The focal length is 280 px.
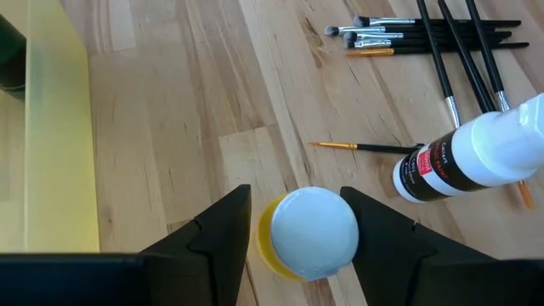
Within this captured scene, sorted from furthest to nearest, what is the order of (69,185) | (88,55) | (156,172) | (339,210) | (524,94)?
(524,94)
(88,55)
(156,172)
(69,185)
(339,210)

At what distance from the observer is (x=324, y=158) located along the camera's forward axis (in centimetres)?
19.5

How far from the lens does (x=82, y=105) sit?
178 millimetres

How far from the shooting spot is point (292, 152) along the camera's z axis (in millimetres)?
195

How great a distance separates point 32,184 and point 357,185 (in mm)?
176

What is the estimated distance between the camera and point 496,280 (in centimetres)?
4.1

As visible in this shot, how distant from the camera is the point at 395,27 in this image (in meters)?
0.233

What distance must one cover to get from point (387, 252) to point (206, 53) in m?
0.196

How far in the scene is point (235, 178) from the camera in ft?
0.607

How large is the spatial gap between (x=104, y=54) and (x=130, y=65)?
0.022 m

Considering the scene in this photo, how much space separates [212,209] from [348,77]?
17.5 cm

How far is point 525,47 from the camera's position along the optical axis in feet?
0.800

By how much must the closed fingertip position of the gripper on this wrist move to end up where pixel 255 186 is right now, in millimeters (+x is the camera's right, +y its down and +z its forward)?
(-22, 2, 75)

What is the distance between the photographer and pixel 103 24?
0.215 metres

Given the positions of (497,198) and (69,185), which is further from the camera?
(497,198)

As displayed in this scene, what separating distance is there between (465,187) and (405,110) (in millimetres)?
89

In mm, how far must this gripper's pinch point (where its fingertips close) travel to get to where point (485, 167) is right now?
87

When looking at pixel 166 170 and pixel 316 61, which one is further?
pixel 316 61

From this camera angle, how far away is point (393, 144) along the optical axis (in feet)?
0.665

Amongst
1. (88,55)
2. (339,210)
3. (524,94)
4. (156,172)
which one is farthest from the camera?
(524,94)

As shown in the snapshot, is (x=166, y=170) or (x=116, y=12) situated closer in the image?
(x=166, y=170)

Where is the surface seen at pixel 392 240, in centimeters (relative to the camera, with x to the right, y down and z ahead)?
(3.0, 2.1, 6.8)

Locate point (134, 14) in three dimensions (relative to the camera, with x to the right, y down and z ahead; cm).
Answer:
(-11.2, -11.4, 22.0)

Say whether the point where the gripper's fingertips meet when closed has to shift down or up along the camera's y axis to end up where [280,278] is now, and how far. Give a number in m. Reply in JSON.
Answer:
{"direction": "down", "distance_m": 0.056}

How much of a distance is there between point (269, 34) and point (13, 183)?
205 millimetres

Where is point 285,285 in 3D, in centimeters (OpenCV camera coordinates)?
(0.7, 7.9, 16.7)

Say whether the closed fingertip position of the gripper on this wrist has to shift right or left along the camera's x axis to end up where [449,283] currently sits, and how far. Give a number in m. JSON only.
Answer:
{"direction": "right", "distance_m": 0.022}
